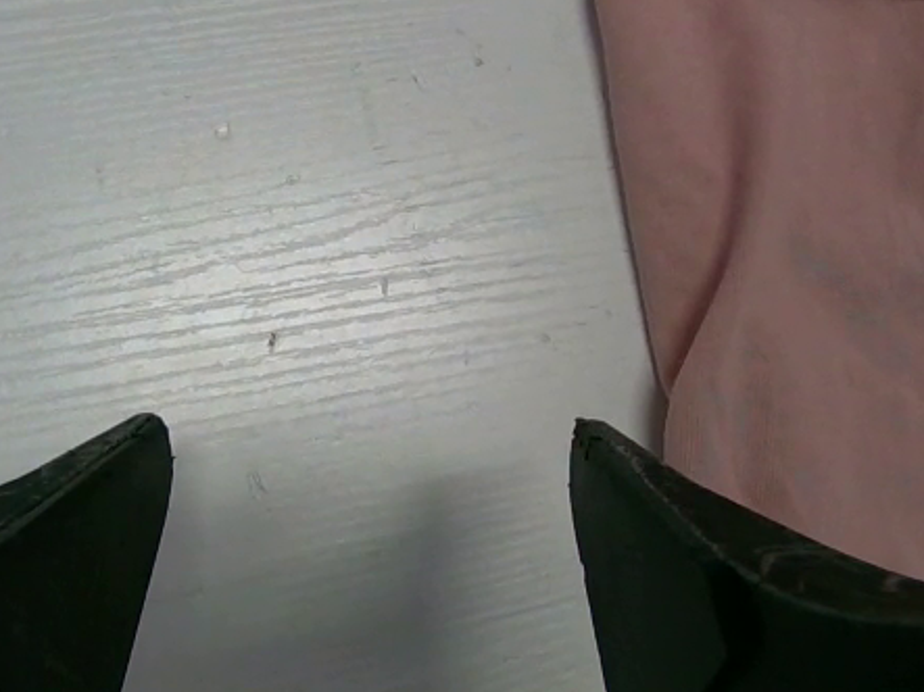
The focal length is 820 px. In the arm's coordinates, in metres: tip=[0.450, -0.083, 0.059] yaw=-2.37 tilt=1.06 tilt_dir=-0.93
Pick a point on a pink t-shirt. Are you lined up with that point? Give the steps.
Pink t-shirt: at (854, 228)
Going straight down, the gripper lands at: (329, 446)
Error right in the image ~ 0.141 m
Error up in the image ~ 0.060 m
Image right, in the arm's axes = (cos(yaw), sin(yaw)) = (cos(-2.37), sin(-2.37)) = (-0.717, -0.697)
Image up, in the arm's axes = (-sin(yaw), cos(yaw)) = (0.697, -0.717)
Move = error right * image right + error up * image up = 0.141 * (-0.717, -0.697) + 0.060 * (0.697, -0.717) = (-0.059, -0.141) m
Target = tip + move = (0.450, -0.083) + (-0.059, -0.141) = (0.391, -0.224) m
Length of the move = sqrt((-0.059)**2 + (-0.141)**2) = 0.153 m
Lined up (within 0.02 m)? 0.153 >= 0.02, so no
